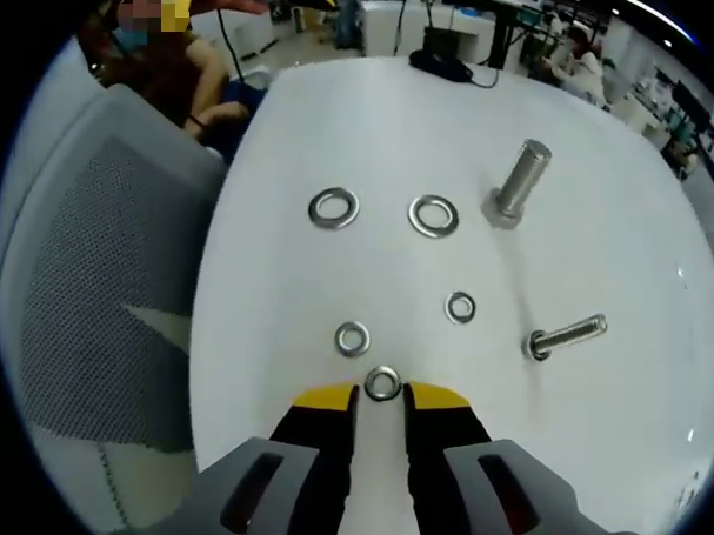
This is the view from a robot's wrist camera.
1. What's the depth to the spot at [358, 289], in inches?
5.8 inches.
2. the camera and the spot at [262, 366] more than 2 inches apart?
Yep.
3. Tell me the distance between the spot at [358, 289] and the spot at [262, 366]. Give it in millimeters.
73 millimeters.
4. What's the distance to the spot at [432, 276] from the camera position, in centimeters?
14.6 centimeters.
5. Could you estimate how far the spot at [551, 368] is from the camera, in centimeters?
11.2 centimeters.
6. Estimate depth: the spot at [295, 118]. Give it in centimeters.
23.9 centimeters.
